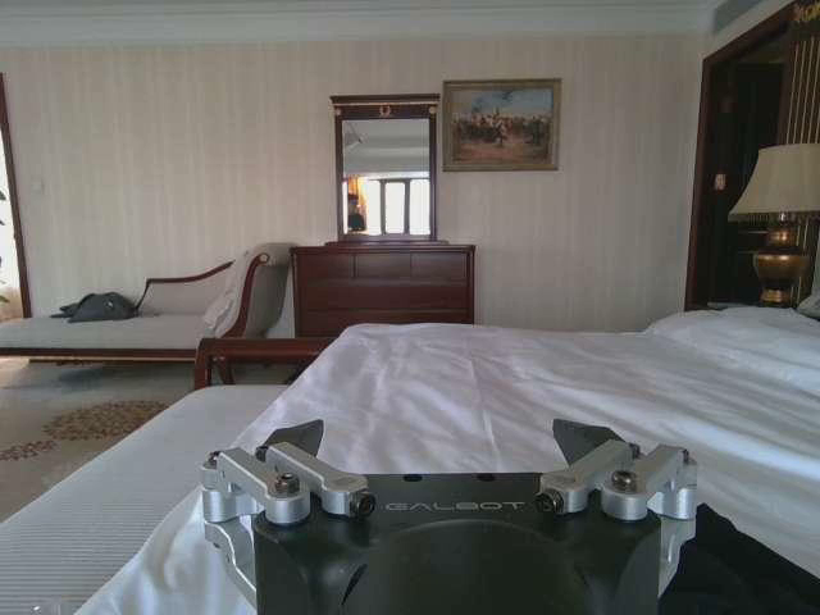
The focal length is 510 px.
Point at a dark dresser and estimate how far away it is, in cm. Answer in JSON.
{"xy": [382, 287], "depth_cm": 315.0}
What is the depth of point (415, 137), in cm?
342.7
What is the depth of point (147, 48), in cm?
342.3
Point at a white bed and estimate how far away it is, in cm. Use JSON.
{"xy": [537, 385], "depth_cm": 104.7}
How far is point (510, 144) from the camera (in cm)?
345.1
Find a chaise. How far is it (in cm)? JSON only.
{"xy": [154, 327], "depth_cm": 307.0}
